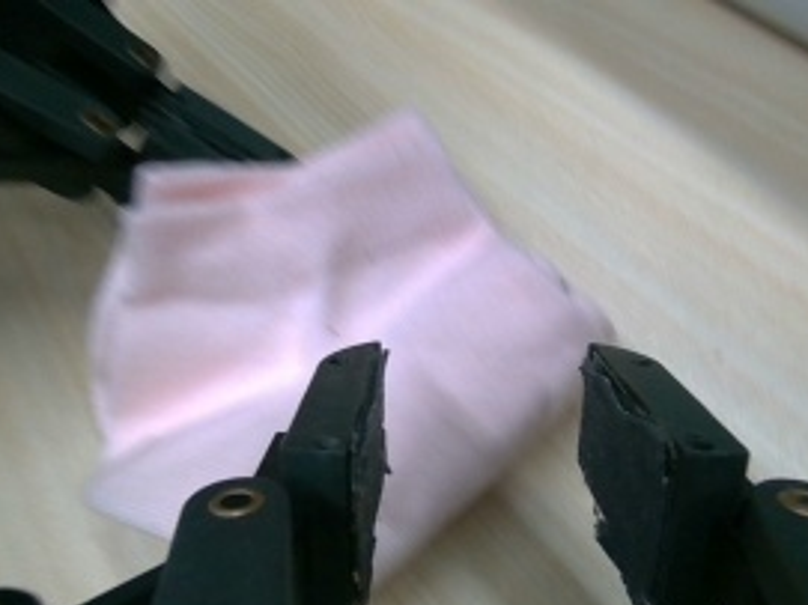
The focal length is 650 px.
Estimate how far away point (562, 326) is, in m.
0.139
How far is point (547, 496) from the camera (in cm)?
13.2
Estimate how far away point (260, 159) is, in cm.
15.1
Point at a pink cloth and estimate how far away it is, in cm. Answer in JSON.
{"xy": [287, 260], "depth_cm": 15.0}
